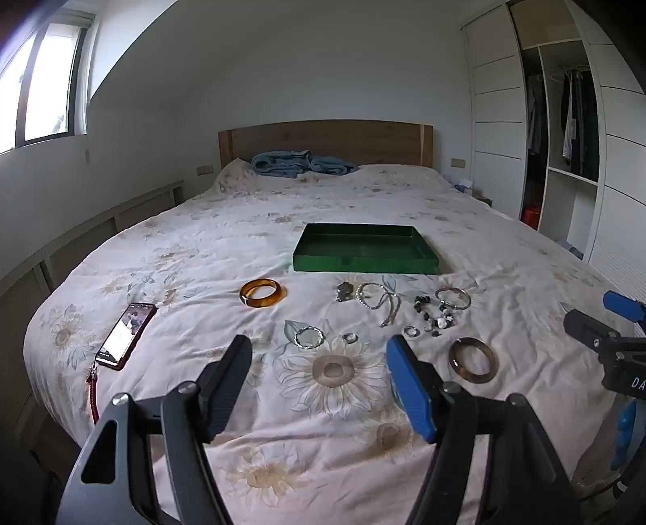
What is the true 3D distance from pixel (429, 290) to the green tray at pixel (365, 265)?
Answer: 134 mm
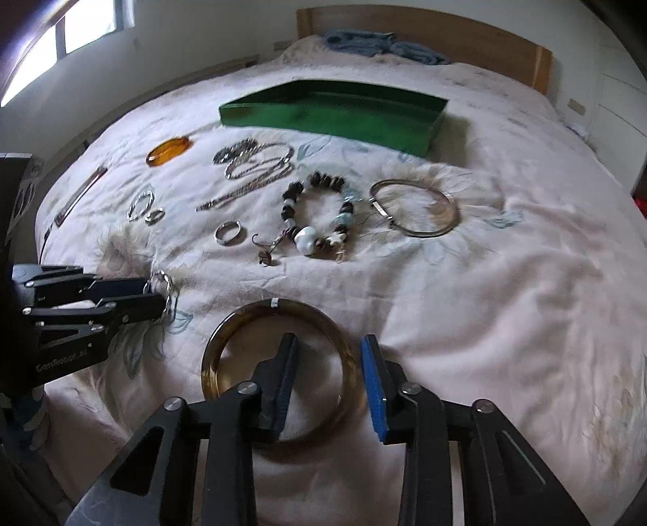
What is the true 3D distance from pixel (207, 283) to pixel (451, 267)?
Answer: 146 mm
